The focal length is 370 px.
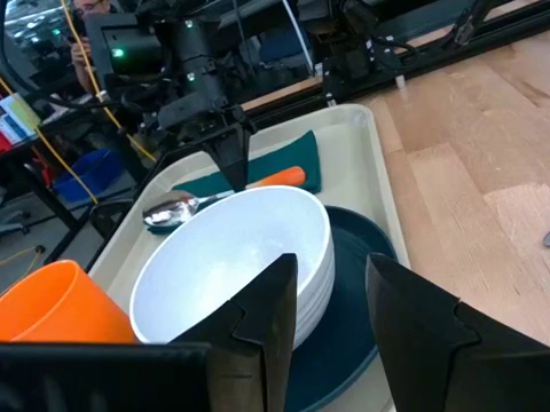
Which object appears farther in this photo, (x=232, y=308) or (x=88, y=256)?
(x=88, y=256)

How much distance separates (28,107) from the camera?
6.573ft

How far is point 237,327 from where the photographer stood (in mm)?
64

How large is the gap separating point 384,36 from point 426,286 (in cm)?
58.1

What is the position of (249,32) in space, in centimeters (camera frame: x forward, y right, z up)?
(88.5, -6.1, 41.3)

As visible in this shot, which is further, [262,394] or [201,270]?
[201,270]

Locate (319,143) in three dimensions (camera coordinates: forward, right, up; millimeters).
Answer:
(497, 60, 84)

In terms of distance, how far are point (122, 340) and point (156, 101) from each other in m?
0.226

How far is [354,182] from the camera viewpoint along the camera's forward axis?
398mm

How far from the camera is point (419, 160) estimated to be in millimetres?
386

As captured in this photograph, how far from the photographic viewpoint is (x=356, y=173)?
1.343ft

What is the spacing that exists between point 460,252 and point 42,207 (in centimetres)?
394.5

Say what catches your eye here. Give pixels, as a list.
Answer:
- spoon [218,197]

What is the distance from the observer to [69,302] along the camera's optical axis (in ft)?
0.920

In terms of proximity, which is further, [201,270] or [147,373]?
[201,270]

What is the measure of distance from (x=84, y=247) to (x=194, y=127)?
251.0cm

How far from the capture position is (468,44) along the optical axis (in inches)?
20.62

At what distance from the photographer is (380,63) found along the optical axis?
0.553m
